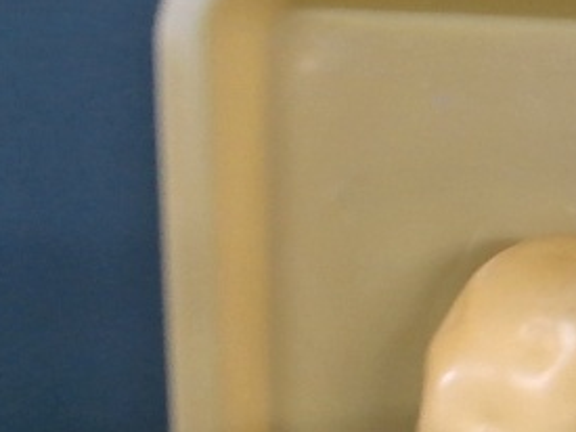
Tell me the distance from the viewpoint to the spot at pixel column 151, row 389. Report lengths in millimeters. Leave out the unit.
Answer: 300
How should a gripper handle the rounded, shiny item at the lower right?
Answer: Grasp it gently around its sides.
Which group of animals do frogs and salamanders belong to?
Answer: Frogs and salamanders are amphibians.
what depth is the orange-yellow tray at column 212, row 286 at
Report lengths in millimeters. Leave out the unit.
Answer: 258
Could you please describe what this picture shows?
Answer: The picture shows a close, slightly blurred view of the corner of a yellowish tray on a blue surface, with a smooth, tan, lumpy object partly visible inside it.
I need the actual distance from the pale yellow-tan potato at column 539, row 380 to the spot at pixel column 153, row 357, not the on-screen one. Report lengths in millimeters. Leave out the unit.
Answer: 139
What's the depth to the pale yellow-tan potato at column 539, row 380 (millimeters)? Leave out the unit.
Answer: 226
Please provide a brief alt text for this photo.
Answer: Corner of a container on a blue surface
